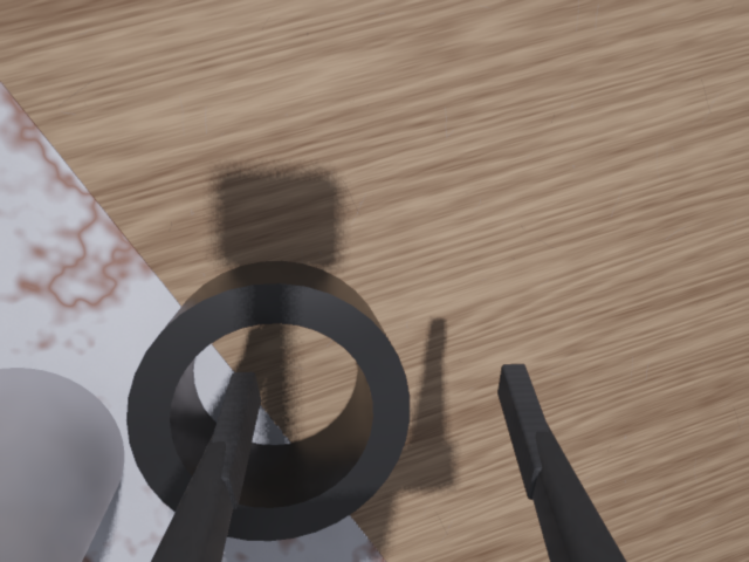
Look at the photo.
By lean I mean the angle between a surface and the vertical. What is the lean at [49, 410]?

about 2°

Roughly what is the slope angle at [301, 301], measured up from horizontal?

about 0°

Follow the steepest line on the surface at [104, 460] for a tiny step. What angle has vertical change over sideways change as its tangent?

about 88°

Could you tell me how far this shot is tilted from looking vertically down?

about 15°

